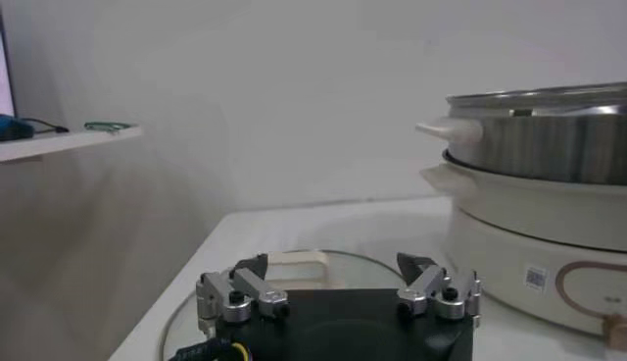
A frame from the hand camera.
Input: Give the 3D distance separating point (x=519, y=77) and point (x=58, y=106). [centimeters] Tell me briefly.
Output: Just about 97.3 cm.
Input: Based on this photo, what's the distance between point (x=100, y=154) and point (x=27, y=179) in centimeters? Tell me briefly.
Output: About 18.4 cm.
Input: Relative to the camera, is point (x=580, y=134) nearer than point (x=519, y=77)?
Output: yes
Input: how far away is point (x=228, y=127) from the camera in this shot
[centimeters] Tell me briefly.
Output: 68.9 cm from the camera.
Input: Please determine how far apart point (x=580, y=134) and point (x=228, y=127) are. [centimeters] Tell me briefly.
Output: Estimated: 59.6 cm.
